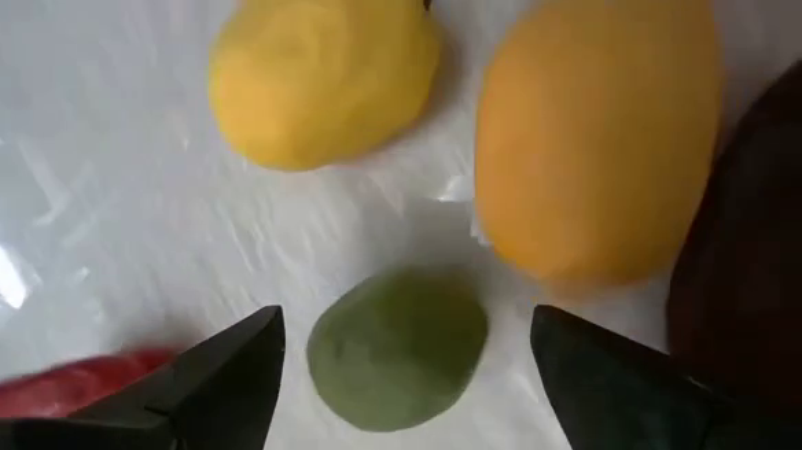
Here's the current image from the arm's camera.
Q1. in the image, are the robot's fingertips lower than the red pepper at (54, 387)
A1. no

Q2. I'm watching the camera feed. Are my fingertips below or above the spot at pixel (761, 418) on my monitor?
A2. above

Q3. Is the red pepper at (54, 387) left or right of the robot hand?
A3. left

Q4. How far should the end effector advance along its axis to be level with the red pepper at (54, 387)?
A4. 0.041 m

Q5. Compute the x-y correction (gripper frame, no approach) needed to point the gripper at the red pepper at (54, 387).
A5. left 0.128 m and down 0.049 m

